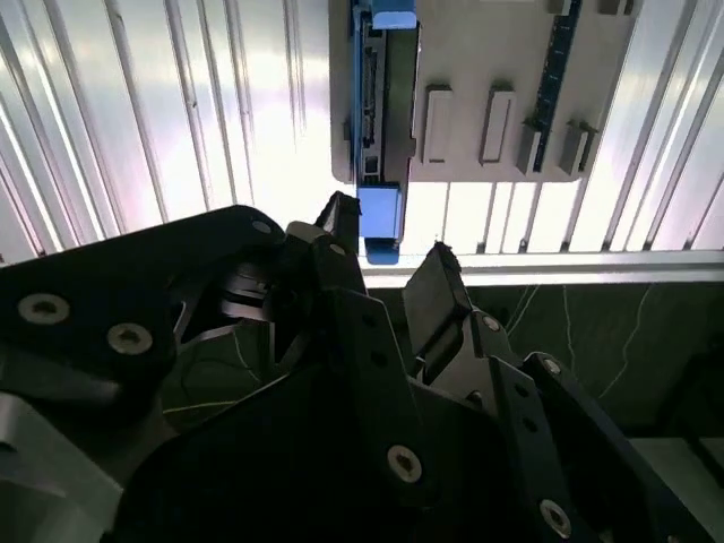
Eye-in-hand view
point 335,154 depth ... 35.4 cm.
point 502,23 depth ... 30.4 cm.
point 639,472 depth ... 9.1 cm.
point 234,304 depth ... 10.8 cm.
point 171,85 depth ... 32.6 cm.
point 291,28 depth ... 31.0 cm.
